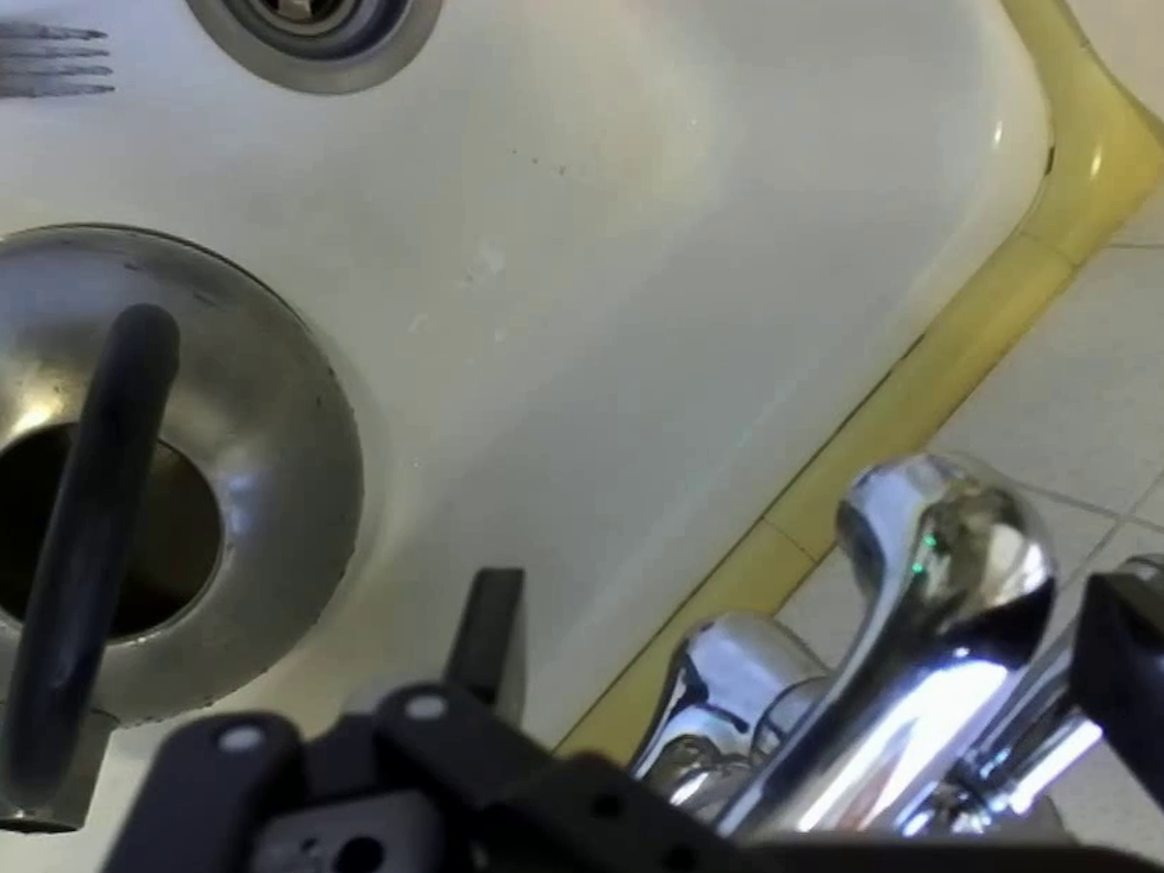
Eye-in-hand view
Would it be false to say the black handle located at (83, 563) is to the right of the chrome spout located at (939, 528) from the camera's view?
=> yes
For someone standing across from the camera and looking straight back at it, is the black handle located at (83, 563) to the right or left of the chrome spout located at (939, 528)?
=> right
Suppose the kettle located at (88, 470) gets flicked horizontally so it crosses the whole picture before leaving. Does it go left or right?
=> right
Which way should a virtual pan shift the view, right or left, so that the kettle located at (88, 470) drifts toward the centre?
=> left
